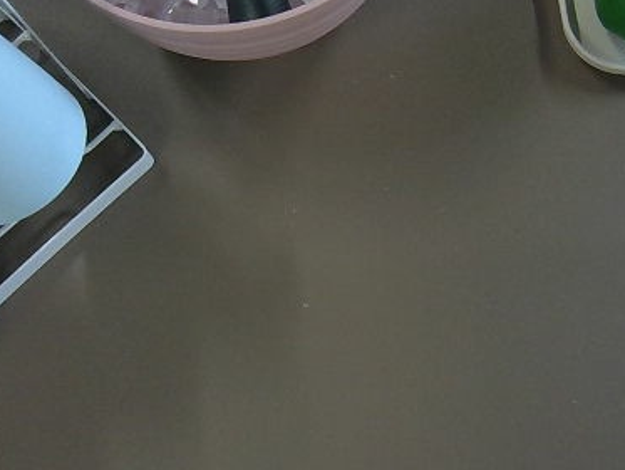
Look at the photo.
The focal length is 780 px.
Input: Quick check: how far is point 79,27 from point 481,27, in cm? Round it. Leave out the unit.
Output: 23
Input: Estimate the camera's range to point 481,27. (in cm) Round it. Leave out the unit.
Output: 44
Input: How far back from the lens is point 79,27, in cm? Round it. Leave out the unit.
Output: 46
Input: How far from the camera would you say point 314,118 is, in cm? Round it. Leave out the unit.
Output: 43
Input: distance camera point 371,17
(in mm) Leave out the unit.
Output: 446
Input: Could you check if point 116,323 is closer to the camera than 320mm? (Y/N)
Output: N
